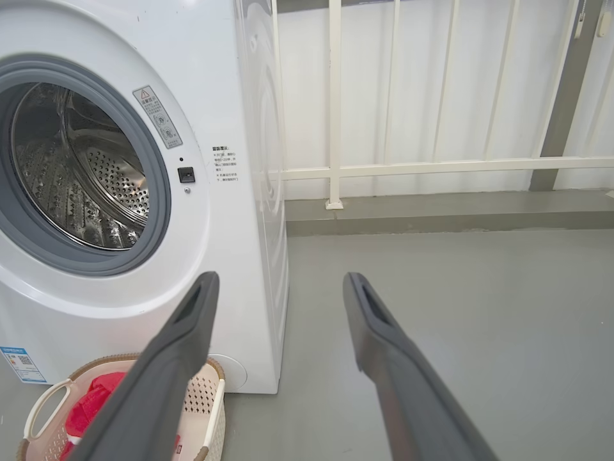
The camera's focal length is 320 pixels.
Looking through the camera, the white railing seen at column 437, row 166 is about 123.6 cm away.
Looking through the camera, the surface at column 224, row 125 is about 38.0 cm away.
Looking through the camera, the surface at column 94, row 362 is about 51.7 cm away.
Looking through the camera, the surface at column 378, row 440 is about 53.0 cm away.
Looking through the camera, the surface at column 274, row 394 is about 61.3 cm away.
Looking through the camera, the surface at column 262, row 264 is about 46.8 cm away.
